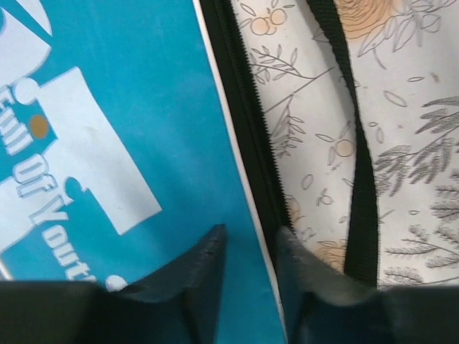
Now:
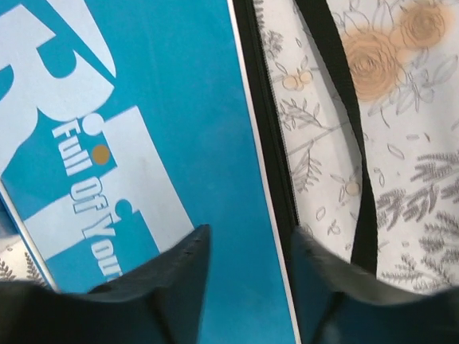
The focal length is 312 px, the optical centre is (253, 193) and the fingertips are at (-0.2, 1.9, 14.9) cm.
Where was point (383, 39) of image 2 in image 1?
out of view
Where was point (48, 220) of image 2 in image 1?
out of view
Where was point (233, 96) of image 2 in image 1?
[191, 48]
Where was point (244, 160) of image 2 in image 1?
[210, 124]
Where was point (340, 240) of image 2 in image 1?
[333, 211]
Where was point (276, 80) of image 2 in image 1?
[243, 25]
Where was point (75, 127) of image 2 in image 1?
[7, 97]
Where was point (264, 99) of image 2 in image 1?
[228, 49]
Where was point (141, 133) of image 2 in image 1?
[85, 98]
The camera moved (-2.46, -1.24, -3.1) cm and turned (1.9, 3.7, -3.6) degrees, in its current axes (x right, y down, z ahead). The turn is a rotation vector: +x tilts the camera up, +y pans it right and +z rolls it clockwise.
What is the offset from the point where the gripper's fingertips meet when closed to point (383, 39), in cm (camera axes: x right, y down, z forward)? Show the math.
Match in image 1: out of view, so can't triangulate
Depth by eye ≈ 19.1 cm
Right of the camera ≈ 8.1 cm
Down from the camera ≈ -9.6 cm
Offset = (right, down, depth) − fingertips = (8.1, -9.6, 19.1) − (-0.2, 1.9, 14.9) = (8.3, -11.5, 4.2) cm
Between the fingers? no
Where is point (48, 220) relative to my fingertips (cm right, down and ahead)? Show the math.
Match in image 1: out of view, so can't triangulate
Depth by eye ≈ 18.4 cm
Right of the camera ≈ -12.3 cm
Down from the camera ≈ 1.7 cm
Offset = (right, down, depth) − fingertips = (-12.3, 1.7, 18.4) − (-0.2, 1.9, 14.9) = (-12.1, -0.2, 3.5) cm
Between the fingers? no
